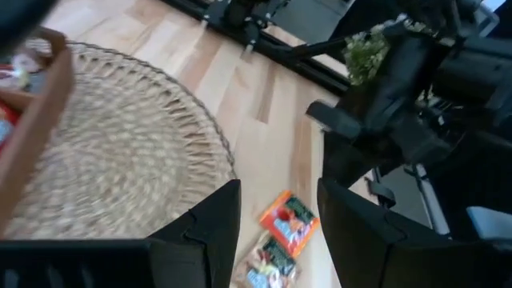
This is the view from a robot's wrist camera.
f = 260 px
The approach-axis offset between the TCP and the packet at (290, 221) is 19.6 cm.
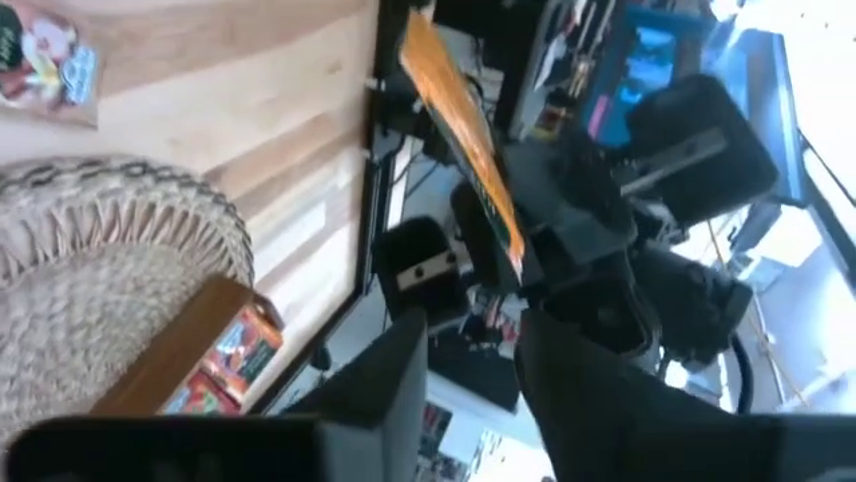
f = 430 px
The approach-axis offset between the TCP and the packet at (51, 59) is 16.3 cm.
